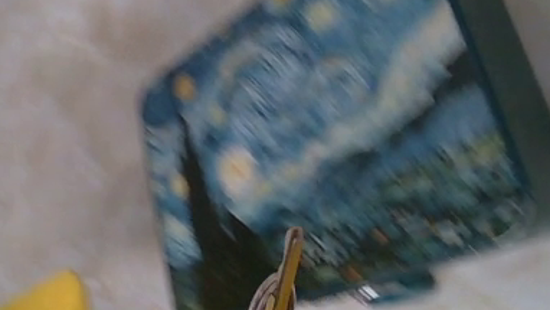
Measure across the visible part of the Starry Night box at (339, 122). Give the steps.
True size: about 18.2 cm
Opposite edges: (154, 201), (520, 46)
Size in the image = sqrt((520 - 154)^2 + (201 - 46)^2) = 397 px
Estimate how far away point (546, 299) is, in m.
0.229
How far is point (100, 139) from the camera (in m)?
0.465
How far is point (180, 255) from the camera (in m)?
0.270
